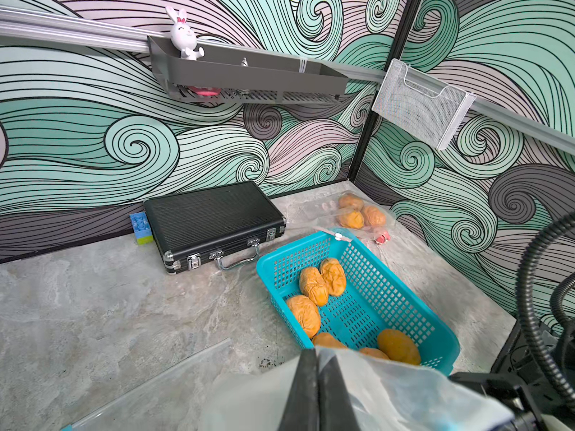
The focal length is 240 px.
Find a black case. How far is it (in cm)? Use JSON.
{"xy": [210, 223], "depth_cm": 58.3}
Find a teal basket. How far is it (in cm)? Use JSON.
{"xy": [378, 304], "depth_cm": 56.6}
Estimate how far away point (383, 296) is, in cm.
55.5
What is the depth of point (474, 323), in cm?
63.6
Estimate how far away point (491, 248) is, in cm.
74.5
